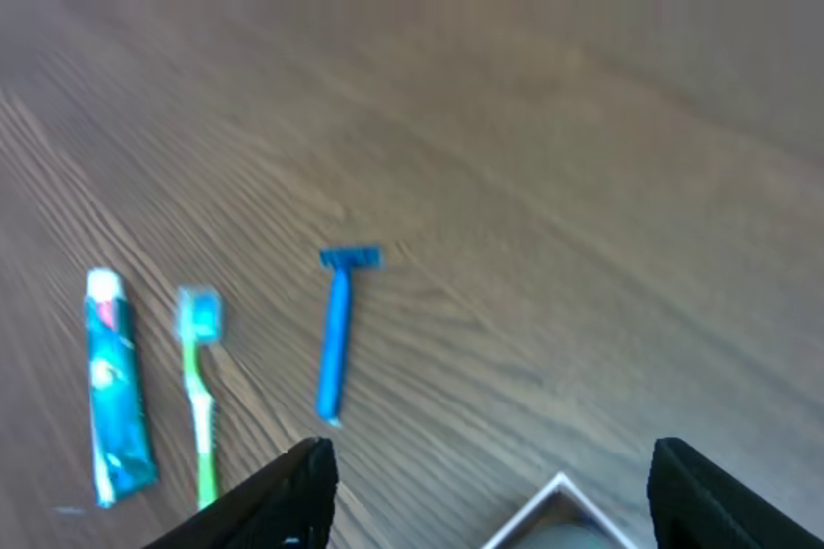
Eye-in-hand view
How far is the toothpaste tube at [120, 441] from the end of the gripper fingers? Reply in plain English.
284 mm, roughly.
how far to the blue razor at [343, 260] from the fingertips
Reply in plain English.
That's about 264 mm.
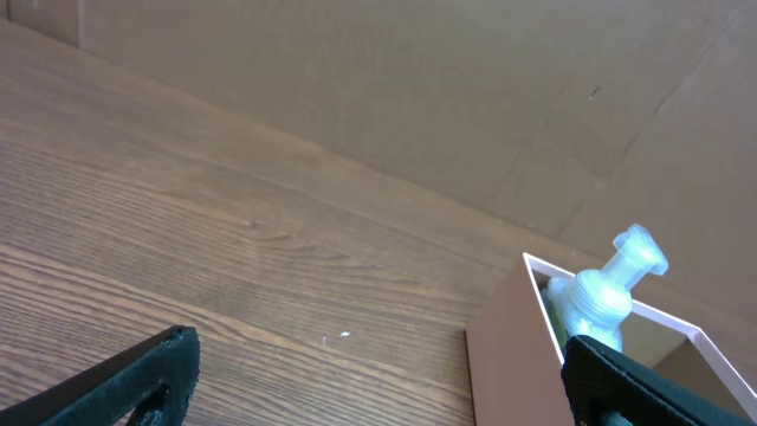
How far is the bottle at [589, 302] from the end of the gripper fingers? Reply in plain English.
235 mm, roughly.
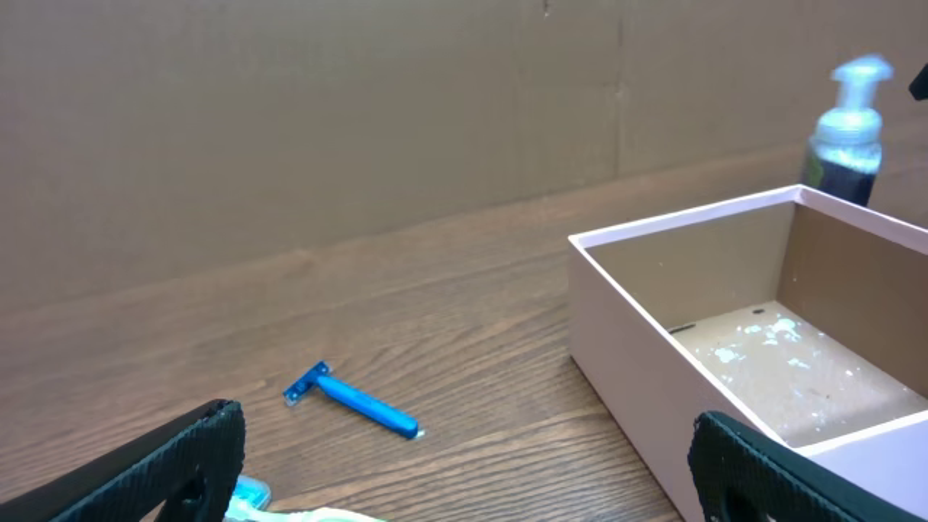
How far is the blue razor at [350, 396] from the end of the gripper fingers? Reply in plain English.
262 mm, roughly.
